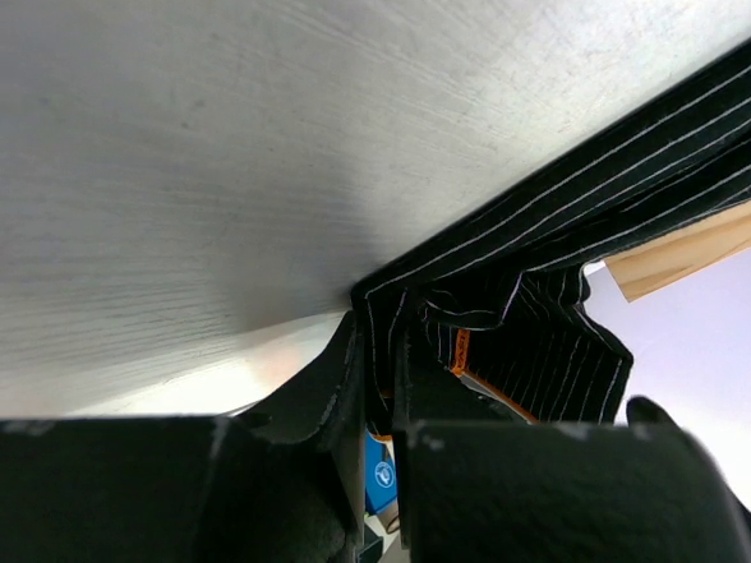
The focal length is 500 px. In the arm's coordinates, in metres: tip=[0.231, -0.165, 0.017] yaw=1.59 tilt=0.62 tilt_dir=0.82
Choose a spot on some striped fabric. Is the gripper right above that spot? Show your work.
Striped fabric: pixel (728, 135)
Spot straight below the gripper: (379, 301)
Offset right in the picture ≈ 0.077 m
Offset up in the picture ≈ 0.057 m
Picture right, in the arm's axes = (cos(yaw), sin(yaw)) = (cos(1.59), sin(1.59)) = (-0.019, 1.000)
Picture up, in the arm's axes = (-sin(yaw), cos(yaw)) = (-1.000, -0.019)
Move = offset right × picture right + offset up × picture up = 0.077 × (-0.019, 1.000) + 0.057 × (-1.000, -0.019) = (-0.058, 0.076) m
New position = tip + move = (0.231, -0.165) + (-0.058, 0.076) = (0.173, -0.089) m
Length of the move = √((-0.058)² + 0.076²) = 0.096 m
Lined up (within 0.02 m)? 0.096 ≥ 0.02, so no
